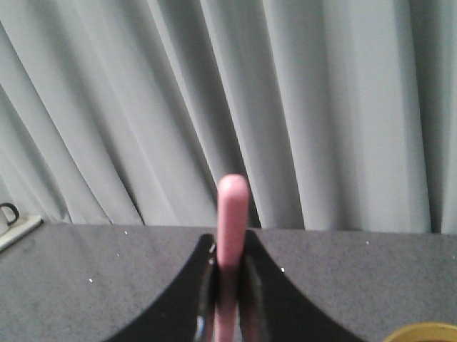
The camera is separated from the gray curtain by 533mm.
